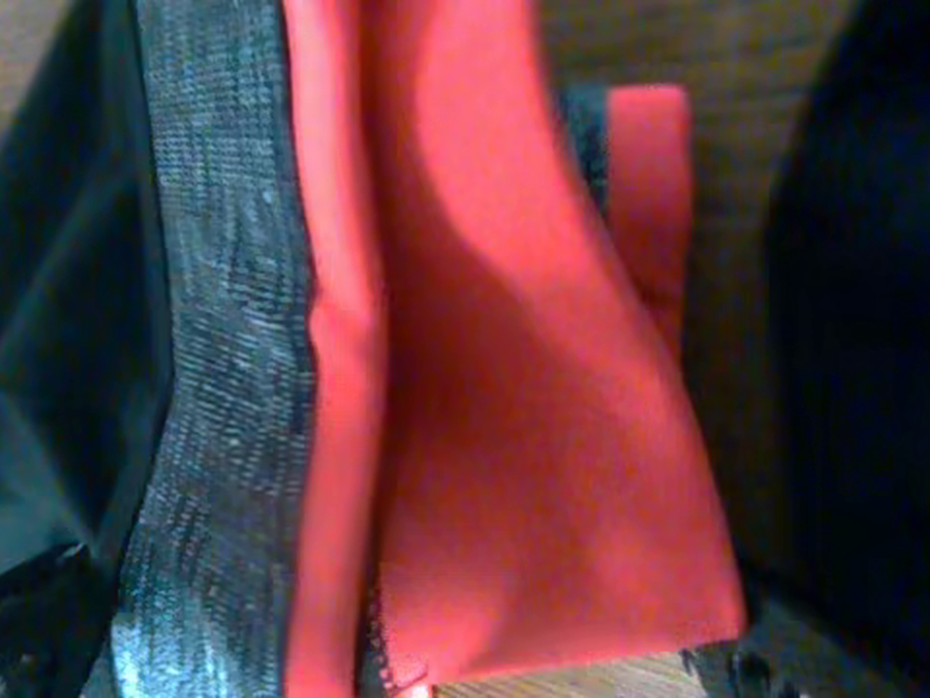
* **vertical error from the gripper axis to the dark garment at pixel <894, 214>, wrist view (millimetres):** 55 up
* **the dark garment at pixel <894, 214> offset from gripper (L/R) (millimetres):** 59 right
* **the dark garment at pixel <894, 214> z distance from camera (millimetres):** 72
